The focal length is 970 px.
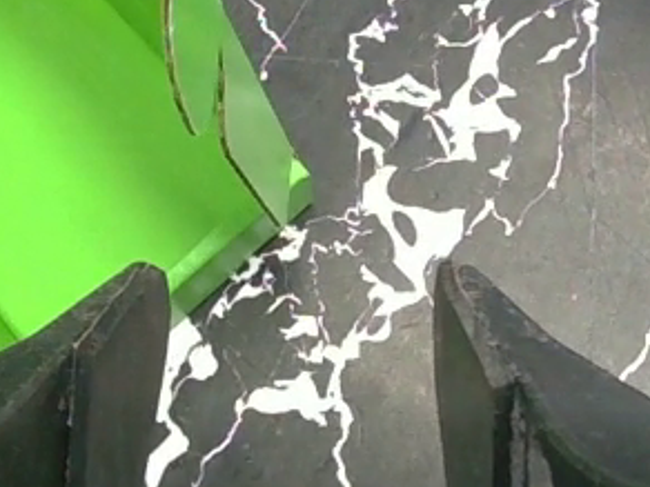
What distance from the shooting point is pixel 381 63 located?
0.834 ft

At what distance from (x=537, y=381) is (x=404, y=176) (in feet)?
0.51

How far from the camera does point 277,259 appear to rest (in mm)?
242

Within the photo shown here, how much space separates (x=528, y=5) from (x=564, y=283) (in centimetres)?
7.7

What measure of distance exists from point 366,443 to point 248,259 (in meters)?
0.05

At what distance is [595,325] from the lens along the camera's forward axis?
232 millimetres

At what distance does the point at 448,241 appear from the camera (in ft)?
0.79

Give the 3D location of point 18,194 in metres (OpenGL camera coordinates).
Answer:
(-0.079, 0.013, -0.249)

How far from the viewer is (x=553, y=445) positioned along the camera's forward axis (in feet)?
0.25

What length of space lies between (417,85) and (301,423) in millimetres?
91

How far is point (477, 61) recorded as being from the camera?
252mm

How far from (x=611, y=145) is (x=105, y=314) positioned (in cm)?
16.4

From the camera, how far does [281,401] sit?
233mm

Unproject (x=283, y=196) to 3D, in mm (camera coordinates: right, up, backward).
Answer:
(-9, 11, -224)

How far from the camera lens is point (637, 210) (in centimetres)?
23.9

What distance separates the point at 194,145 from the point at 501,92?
81 mm

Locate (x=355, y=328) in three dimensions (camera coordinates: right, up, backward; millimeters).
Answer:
(7, -20, -236)

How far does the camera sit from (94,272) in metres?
0.24
